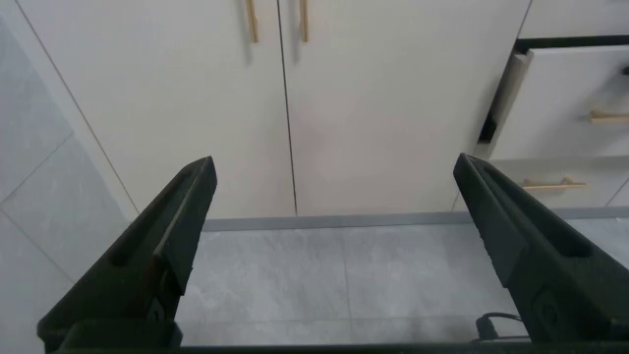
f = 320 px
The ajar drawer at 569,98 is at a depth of 63 centimeters.
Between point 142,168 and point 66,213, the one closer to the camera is point 66,213.
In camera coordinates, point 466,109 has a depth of 65 centimeters.
